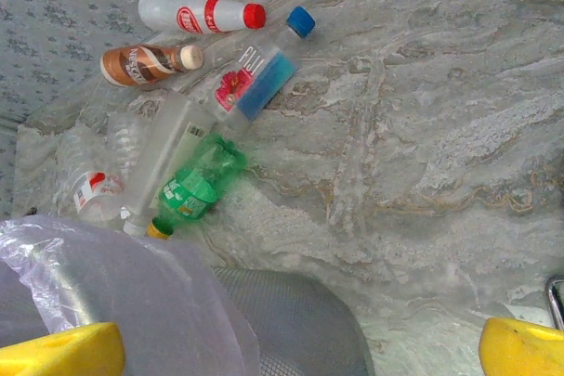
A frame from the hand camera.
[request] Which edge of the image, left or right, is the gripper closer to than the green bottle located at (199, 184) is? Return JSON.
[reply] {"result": "right"}
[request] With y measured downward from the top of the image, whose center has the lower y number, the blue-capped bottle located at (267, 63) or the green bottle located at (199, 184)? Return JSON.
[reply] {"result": "the blue-capped bottle"}
